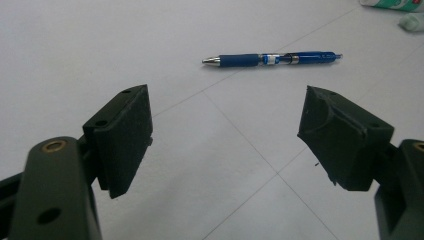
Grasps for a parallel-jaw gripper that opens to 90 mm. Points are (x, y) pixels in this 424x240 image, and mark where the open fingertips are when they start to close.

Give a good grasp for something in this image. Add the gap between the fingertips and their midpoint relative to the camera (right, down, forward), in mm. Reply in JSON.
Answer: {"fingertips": [[272, 51], [282, 73]], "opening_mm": 31, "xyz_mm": [66, -58, 219]}

